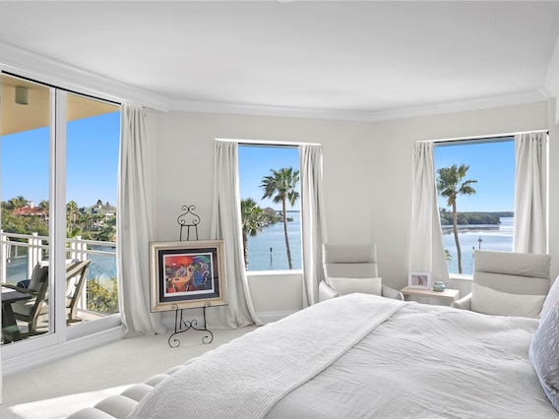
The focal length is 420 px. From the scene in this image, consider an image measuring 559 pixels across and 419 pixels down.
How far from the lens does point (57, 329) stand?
3.79 m

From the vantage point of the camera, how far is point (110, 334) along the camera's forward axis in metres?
4.27

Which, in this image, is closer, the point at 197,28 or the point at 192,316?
the point at 197,28

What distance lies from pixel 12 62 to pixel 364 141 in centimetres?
389

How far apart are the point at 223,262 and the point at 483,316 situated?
9.08 ft

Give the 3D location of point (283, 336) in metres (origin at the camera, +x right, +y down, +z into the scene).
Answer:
(0.02, 0.66, 2.15)

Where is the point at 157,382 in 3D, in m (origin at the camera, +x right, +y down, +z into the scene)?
(-0.61, 0.87, 2.12)

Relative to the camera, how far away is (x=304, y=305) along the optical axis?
17.1 ft

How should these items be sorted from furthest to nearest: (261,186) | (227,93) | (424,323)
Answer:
(261,186)
(227,93)
(424,323)

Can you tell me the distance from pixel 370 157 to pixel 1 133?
401cm

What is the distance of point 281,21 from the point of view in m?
2.76

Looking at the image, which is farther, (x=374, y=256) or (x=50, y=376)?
(x=374, y=256)

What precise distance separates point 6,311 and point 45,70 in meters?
2.01

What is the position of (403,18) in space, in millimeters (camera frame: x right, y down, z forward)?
(812, -1248, 2719)

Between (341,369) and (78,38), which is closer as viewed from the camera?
(341,369)

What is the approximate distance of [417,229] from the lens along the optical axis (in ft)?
16.7

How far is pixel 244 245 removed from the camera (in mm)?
5309

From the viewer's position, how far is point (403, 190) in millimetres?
5259

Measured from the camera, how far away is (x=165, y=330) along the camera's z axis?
4645mm

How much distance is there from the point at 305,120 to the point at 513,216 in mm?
2698

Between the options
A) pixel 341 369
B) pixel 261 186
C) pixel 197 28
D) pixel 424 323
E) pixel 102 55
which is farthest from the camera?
pixel 261 186

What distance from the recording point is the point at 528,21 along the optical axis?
109 inches

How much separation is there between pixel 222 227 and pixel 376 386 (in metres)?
3.52
